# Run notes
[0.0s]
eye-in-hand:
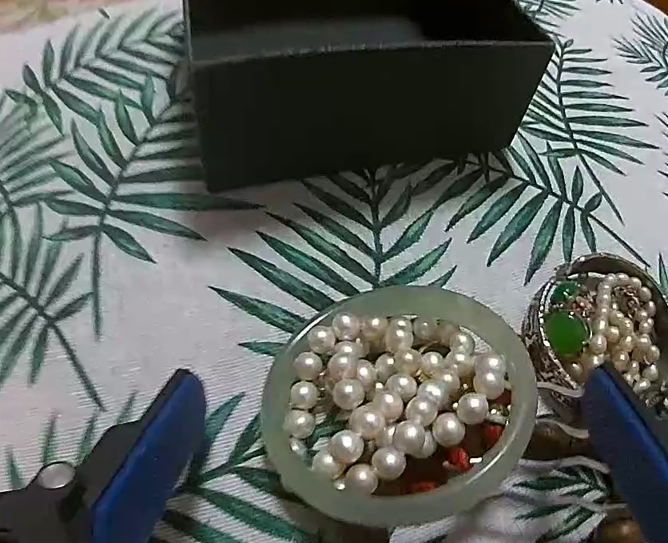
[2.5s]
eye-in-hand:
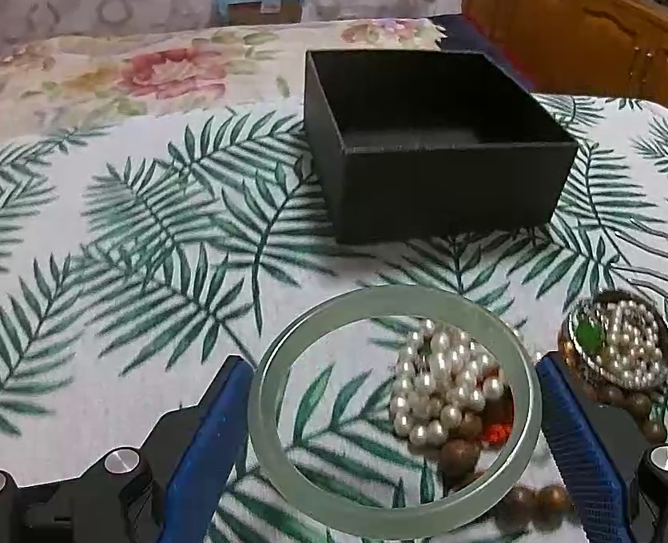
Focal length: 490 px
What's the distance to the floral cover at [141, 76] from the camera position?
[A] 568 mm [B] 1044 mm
[B] 1044 mm
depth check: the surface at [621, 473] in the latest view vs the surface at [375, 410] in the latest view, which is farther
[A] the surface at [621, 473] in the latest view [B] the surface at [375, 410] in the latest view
[B] the surface at [375, 410] in the latest view
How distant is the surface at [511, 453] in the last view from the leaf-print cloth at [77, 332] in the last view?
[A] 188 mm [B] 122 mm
[A] 188 mm
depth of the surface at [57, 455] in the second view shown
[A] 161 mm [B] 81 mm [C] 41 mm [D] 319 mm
[A] 161 mm
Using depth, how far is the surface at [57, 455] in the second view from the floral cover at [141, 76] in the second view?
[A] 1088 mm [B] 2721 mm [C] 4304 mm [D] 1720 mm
[A] 1088 mm
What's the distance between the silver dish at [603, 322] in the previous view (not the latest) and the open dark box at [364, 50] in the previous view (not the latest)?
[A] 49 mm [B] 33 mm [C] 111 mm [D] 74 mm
[C] 111 mm
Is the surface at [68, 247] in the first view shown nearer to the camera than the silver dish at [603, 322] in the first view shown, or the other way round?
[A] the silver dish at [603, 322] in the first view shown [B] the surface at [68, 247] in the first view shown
[A] the silver dish at [603, 322] in the first view shown
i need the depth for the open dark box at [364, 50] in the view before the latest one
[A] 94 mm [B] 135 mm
[B] 135 mm
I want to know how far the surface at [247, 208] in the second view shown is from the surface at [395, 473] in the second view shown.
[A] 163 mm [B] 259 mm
[A] 163 mm
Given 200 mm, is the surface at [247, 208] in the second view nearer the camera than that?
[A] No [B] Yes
[A] No
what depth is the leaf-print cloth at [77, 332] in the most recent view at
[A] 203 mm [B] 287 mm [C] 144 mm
[A] 203 mm
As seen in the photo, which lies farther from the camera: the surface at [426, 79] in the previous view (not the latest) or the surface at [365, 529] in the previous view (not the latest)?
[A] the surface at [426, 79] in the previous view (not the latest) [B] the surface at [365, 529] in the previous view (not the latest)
[A] the surface at [426, 79] in the previous view (not the latest)
